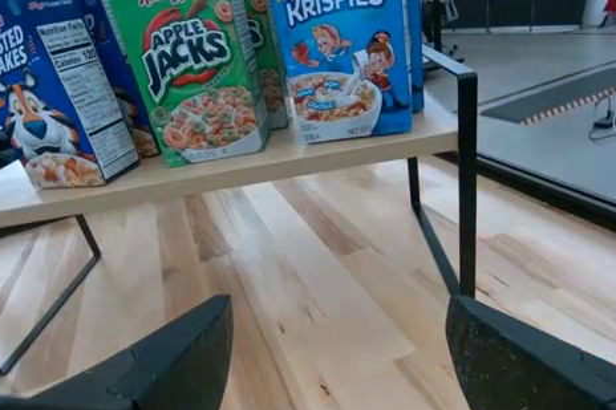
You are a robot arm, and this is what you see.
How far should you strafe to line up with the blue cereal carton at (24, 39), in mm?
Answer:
179 millimetres to the left to line up with the blue cereal carton at (24, 39).
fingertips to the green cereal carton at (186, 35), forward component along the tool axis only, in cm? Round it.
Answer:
Still 20 centimetres.
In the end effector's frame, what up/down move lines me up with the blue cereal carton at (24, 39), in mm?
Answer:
The TCP, moving up or down in the gripper's own frame to center on the blue cereal carton at (24, 39), needs to go 80 millimetres up.
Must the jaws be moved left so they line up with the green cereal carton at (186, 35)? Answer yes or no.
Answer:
Yes.
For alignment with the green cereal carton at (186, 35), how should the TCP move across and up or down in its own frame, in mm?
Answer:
The alignment correction needed for the green cereal carton at (186, 35) in the gripper frame is 81 millimetres to the left and 82 millimetres up.
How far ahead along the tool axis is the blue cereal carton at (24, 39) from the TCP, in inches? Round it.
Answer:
Estimated 7 inches.
